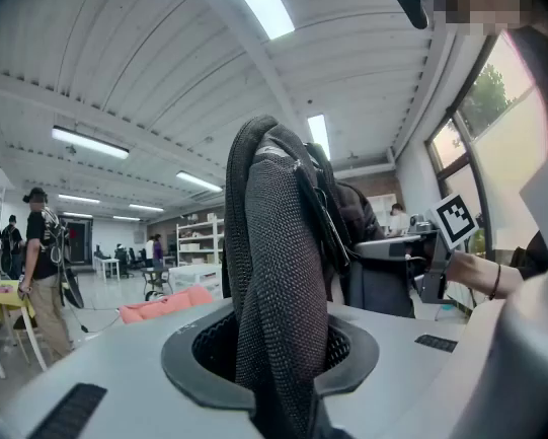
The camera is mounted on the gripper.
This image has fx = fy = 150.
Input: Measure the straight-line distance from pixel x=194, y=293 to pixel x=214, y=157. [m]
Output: about 2.77 metres
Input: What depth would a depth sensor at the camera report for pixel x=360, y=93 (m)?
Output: about 1.60 metres
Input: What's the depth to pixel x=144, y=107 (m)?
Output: about 1.36 metres
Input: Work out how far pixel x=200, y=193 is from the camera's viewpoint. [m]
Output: about 4.51 metres
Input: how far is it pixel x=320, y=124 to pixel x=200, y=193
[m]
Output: about 4.04 metres
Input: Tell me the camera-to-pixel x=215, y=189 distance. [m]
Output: about 3.60 metres
